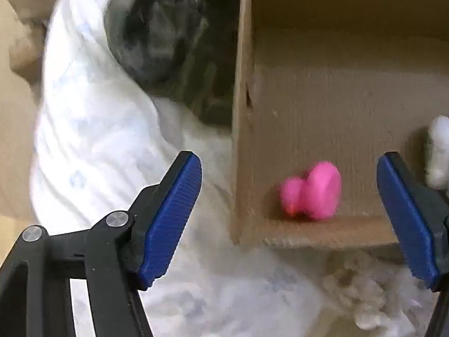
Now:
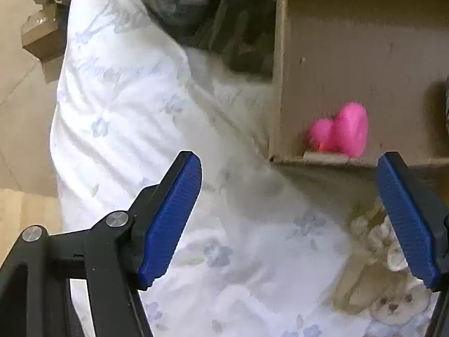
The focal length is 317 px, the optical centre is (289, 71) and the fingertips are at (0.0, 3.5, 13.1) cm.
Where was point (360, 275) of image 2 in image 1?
[330, 329]
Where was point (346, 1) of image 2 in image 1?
[321, 46]
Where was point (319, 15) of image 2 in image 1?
[292, 64]
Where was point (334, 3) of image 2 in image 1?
[308, 49]
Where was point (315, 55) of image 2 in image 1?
[287, 108]
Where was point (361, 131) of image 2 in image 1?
[333, 191]
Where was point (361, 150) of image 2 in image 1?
[332, 210]
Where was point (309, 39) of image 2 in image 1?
[280, 91]
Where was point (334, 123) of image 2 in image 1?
[304, 184]
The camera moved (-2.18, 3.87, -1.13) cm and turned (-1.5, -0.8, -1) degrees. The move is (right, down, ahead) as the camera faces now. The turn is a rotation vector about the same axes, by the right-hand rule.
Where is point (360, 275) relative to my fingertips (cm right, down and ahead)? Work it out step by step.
Match in image 1: (330, 329)
Lens distortion: too large to triangulate
Depth ≈ 19.8 cm
Right of the camera ≈ 5.4 cm
Down from the camera ≈ 15.4 cm
From the fingertips = (right, down, depth) - fingertips = (5.4, 15.4, 19.8) - (0.0, 3.5, 13.1) = (5.4, 11.9, 6.7) cm
Between the fingers? no
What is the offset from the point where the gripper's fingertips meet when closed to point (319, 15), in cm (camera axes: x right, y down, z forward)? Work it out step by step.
Match in image 1: (292, 64)
Lens distortion: small
Without the rotation = (292, 64) rotated by (1.5, 0.8, 1) degrees = (297, 56)
Parallax in y = 56 - 15 = 41 px
Pixels from centre = 56 - 71 = -15 px
Depth = (focal length × move down - pixels from centre × move ahead) / parallax = (317 × 3.87 - (-15) × (-1.13)) / 41 = (1226.79 - 16.95) / 41 = 1209.84 / 41 = 29.5 cm
Right of the camera = (x - centre x) × depth / focal length = (319 - 289) × 29.5 / 317 = 2.8 cm
Down from the camera = (y - centre y) × depth / focal length = (15 - 71) × 29.5 / 317 = -5.2 cm
From the fingertips = (right, down, depth) - fingertips = (2.8, -5.2, 29.5) - (0.0, 3.5, 13.1) = (2.8, -8.7, 16.4) cm
Between the fingers? no
